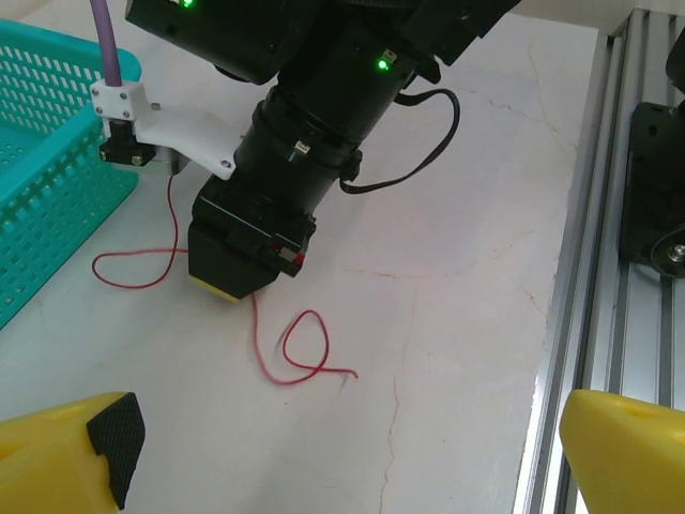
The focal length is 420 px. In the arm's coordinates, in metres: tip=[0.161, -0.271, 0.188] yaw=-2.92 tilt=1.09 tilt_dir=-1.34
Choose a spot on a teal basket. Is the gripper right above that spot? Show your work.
Teal basket: at (60, 192)
Where the gripper would land: (357, 505)
Offset right in the picture: about -0.197 m
Offset up in the picture: about 0.178 m
Picture right, in the arm's axes = (cos(yaw), sin(yaw)) = (cos(-2.92), sin(-2.92)) = (-0.976, -0.220)
Picture up, in the arm's axes = (-sin(yaw), cos(yaw)) = (0.220, -0.976)
Move = offset right * picture right + offset up * picture up = -0.197 * (-0.976, -0.220) + 0.178 * (0.220, -0.976) = (0.231, -0.130) m
Goal = tip + move = (0.161, -0.271) + (0.231, -0.130) = (0.392, -0.401) m
Distance to move = sqrt(0.231^2 + (-0.130)^2) = 0.265 m
Lined up (within 0.02 m)? 0.265 >= 0.02, so no
